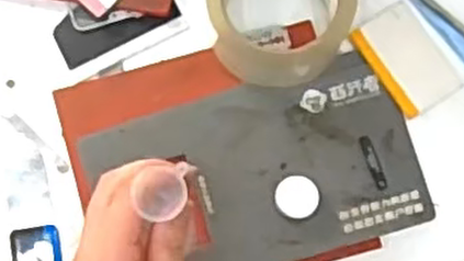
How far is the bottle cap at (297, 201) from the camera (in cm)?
55.9
